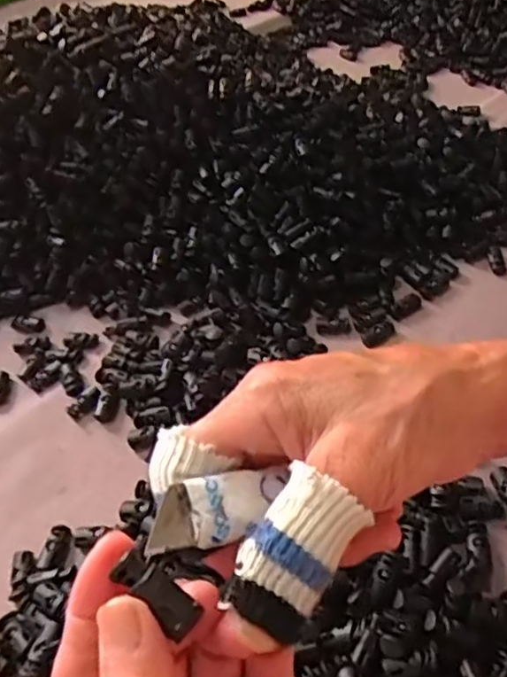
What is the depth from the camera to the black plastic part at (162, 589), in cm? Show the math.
Edges: (122, 557), (192, 630)
Real size across the view ~ 2.8 cm
Size in pixels = sqrt((192 - 122)**2 + (630 - 557)**2) = 101 px
Focal length ~ 600 px
Depth = focal length * real size / size in pixels = 600 * 2.8 / 101 = 16.6 cm
